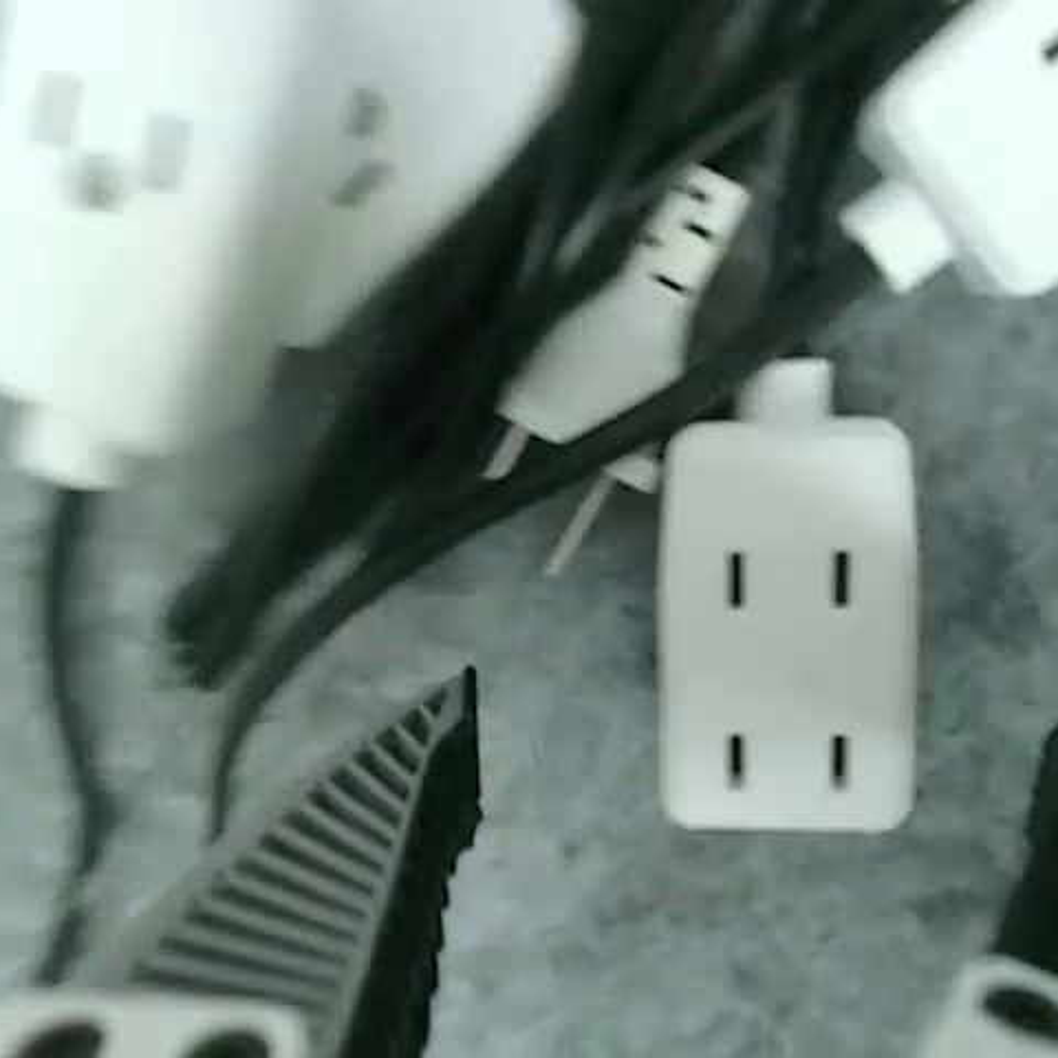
The width across the white outlet block works out to 0.031 metres.
At its longest, the white outlet block measures roughly 0.059 metres.
The depth of the white outlet block is 0.122 metres.
